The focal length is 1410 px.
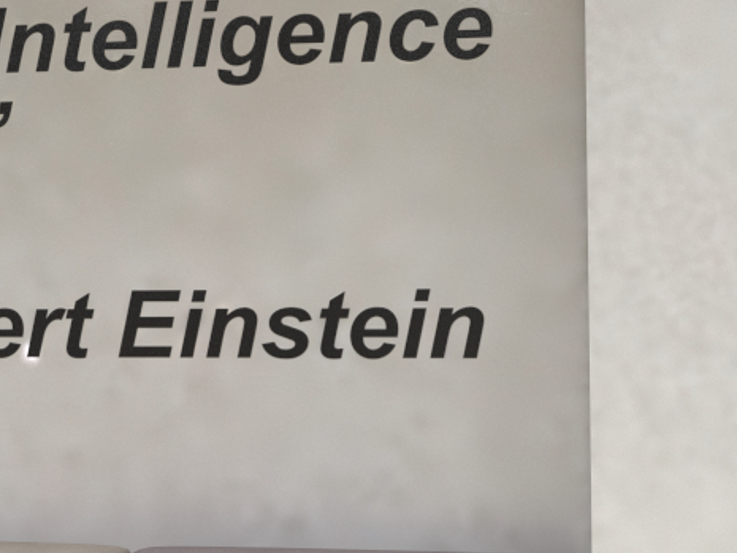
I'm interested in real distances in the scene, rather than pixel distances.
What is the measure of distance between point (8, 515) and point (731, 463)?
10.4 feet

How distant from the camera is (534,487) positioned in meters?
5.87

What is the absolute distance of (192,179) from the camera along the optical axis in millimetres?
6106

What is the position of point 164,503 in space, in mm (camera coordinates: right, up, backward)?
(-883, -978, -6145)

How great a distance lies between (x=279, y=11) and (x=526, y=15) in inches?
41.9

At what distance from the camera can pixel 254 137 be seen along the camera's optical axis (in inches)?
238

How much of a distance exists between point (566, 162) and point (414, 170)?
25.2 inches

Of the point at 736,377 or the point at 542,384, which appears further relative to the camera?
the point at 542,384

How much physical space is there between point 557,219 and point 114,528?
2336 millimetres

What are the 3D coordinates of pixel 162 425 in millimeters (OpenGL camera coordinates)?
(-892, -643, -6140)

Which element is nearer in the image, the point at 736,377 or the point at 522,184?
the point at 736,377

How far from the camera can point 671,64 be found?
16.1 feet

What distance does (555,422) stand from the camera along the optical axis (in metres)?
5.85

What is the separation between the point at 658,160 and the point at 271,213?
1.83 metres

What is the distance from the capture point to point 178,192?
6.12 m

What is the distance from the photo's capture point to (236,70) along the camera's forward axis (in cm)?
606

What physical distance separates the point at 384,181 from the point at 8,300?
1.76 meters

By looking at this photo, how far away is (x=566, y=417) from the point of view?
5.84 m

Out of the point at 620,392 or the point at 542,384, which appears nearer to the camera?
the point at 620,392

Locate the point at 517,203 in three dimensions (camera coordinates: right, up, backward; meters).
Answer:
(0.62, 0.31, -5.86)

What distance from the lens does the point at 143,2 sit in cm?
613
